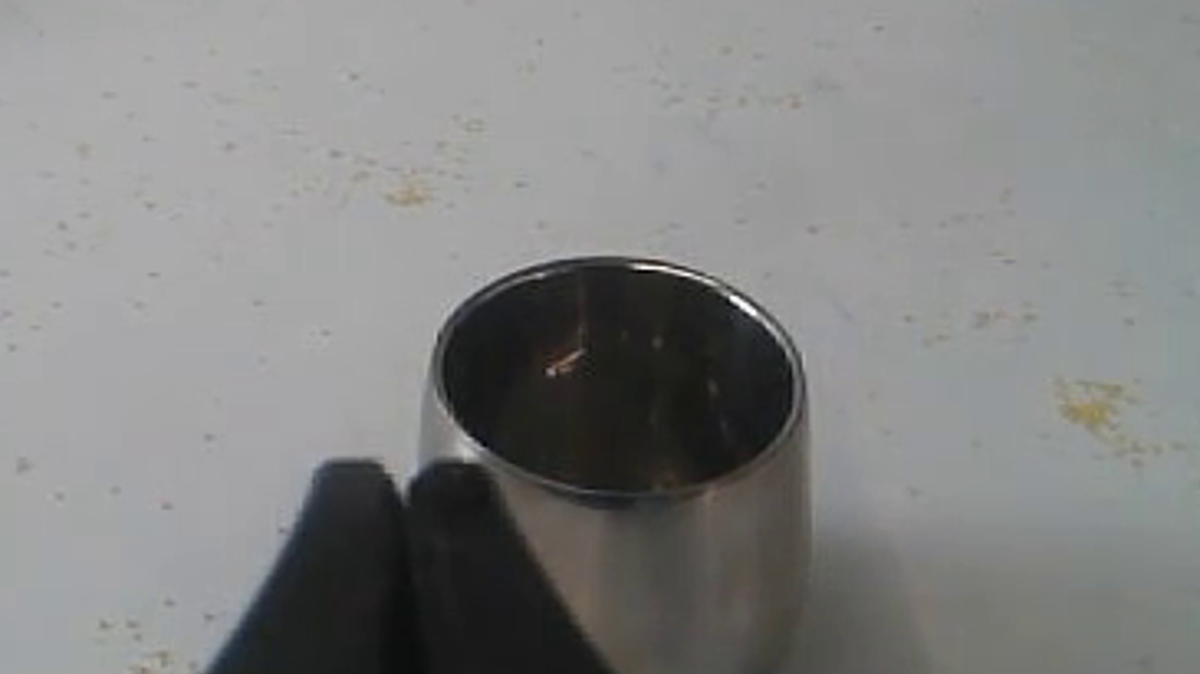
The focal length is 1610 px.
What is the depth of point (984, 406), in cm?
38.5
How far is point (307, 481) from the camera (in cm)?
37.0
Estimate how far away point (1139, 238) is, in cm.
44.3
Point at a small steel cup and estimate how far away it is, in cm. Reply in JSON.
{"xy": [629, 399], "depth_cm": 32.9}
